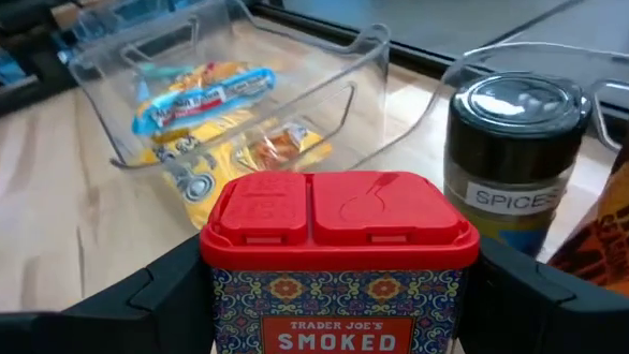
Q: Can you tell me which is farther away, the black-lidded spice jar at (x=515, y=141) or the red lid at (x=338, y=259)?
A: The black-lidded spice jar sits farther back.
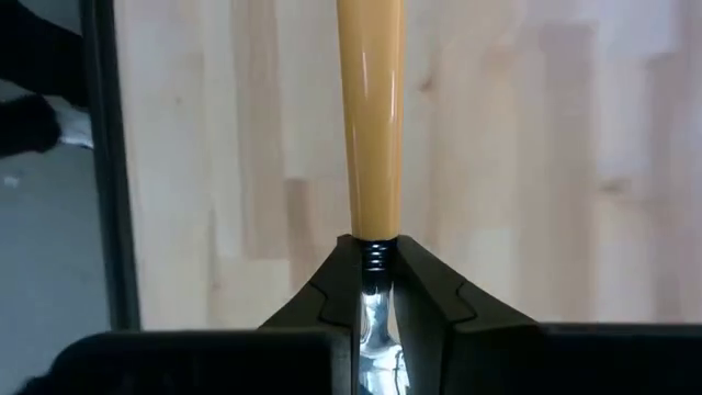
Q: Can you tell me which is farther away, the glossy orange handle at (x=369, y=110) or the spot at pixel (x=529, y=334)?
A: The glossy orange handle at (x=369, y=110) sits farther back.
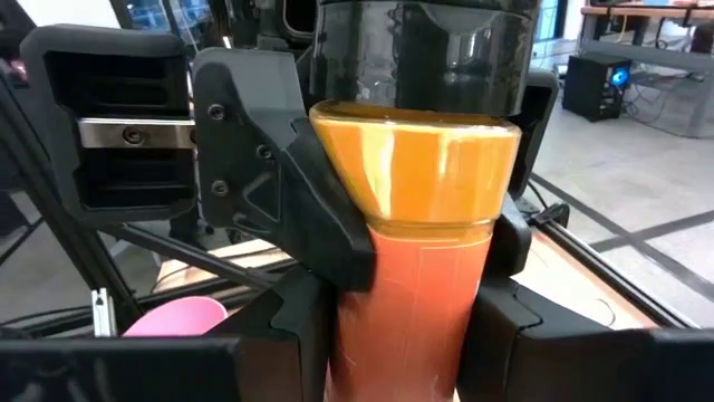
Q: Can you tell me which is farther away, the jar at (x=413, y=223) or the spot at pixel (x=37, y=308)?
A: The spot at pixel (x=37, y=308) sits farther back.
